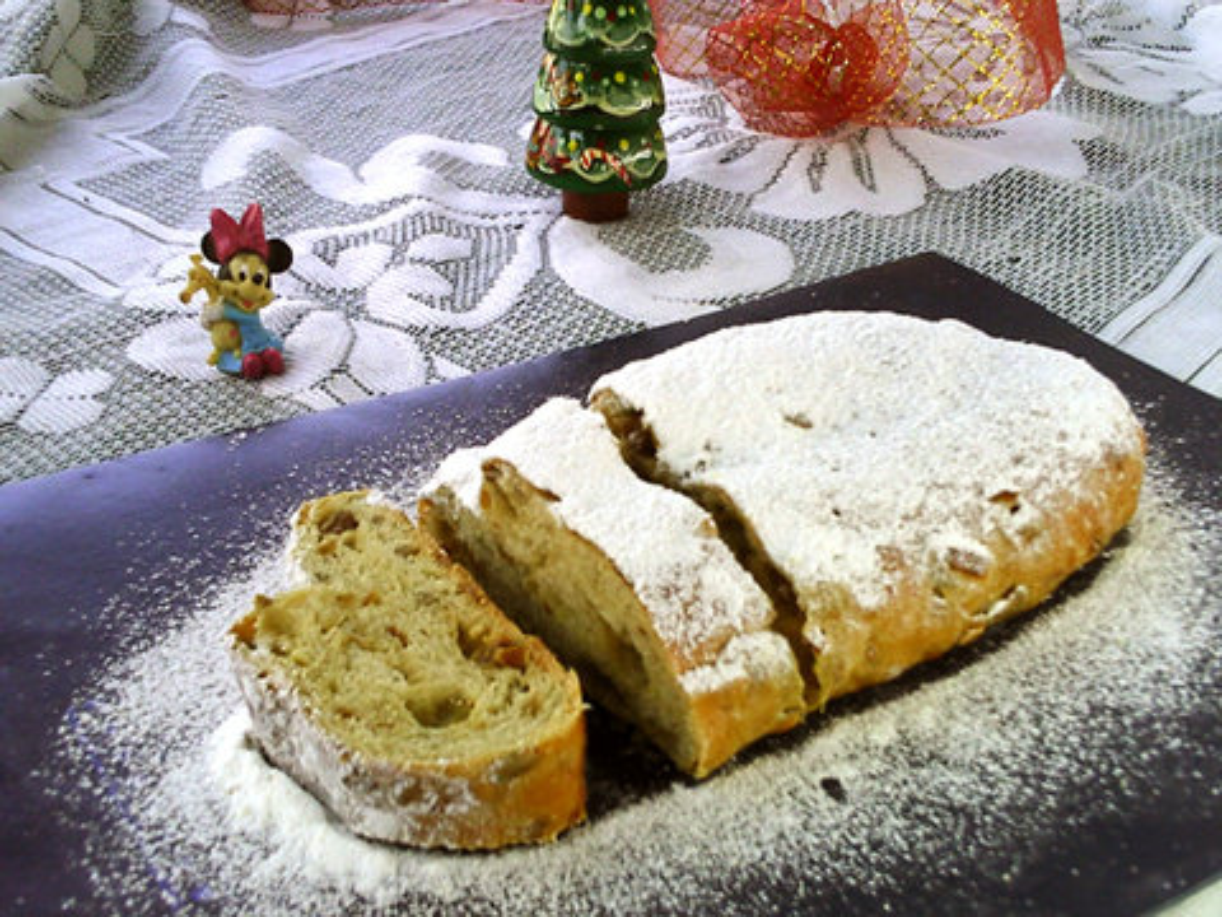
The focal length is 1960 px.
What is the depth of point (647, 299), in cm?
67.1
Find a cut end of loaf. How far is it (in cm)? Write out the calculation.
Pixel: (408, 691)
Edges: (296, 559), (556, 834)
Size in pixels = √((556 - 296)² + (834 - 559)²) = 378 px
Actual size ≈ 8.2 cm
Distance from the camera = focal length · actual size / size in pixels = 1960 · 8.2 / 378 = 42.5 cm
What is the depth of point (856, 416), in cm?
48.4
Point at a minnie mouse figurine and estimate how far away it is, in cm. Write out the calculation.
Pixel: (240, 294)
Edges: (232, 217), (245, 378)
Size in pixels = √((245 - 232)² + (378 - 217)²) = 162 px
Actual size ≈ 4.9 cm
Distance from the camera = focal length · actual size / size in pixels = 1960 · 4.9 / 162 = 59.3 cm
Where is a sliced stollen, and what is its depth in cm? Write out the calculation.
Pixel: (887, 477)
Edges: (591, 401), (1131, 513)
Size in pixels = √((1131 - 591)² + (513 - 401)²) = 551 px
Actual size ≈ 13.2 cm
Distance from the camera = focal length · actual size / size in pixels = 1960 · 13.2 / 551 = 47.0 cm
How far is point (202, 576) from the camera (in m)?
0.488
